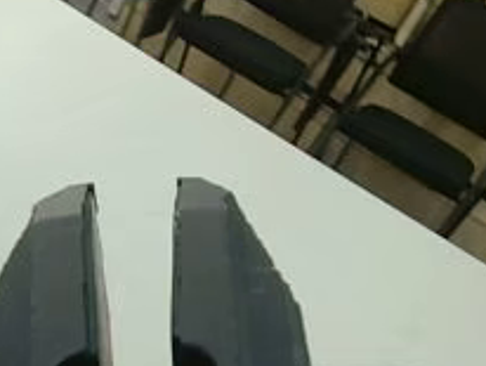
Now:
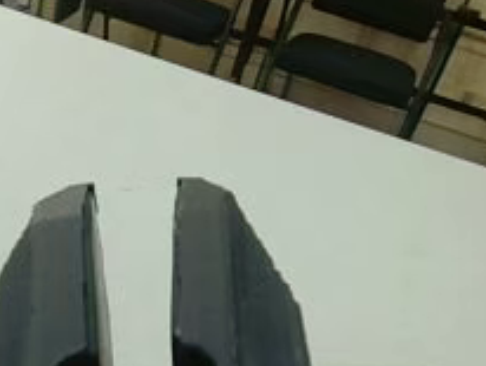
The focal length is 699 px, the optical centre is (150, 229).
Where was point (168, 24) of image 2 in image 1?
[245, 65]
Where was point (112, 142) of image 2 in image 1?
[157, 167]
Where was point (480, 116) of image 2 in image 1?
out of view
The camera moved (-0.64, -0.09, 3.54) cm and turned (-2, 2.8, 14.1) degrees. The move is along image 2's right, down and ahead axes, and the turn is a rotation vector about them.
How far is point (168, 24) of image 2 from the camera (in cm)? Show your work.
Match in image 1: (245, 65)
Lens distortion: small
Without the rotation = (245, 65) rotated by (2, -2.8, -14.1) degrees = (166, 26)
Shift in x = 166 - 168 = -2 px, too small to triangulate
Depth by eye ≈ 226.5 cm
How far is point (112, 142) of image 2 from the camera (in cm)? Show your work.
Match in image 1: (157, 167)
Lens distortion: small
Without the rotation = (157, 167) rotated by (2, -2.8, -14.1) degrees = (105, 147)
Shift in x = 105 - 112 = -7 px, too small to triangulate
Depth by eye ≈ 43.8 cm
